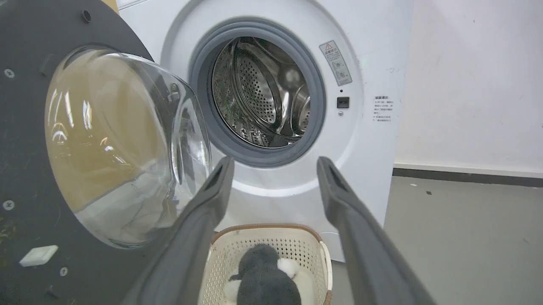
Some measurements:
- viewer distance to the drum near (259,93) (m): 0.866
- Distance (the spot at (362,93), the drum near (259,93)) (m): 0.556
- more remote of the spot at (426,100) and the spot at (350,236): spot at (426,100)
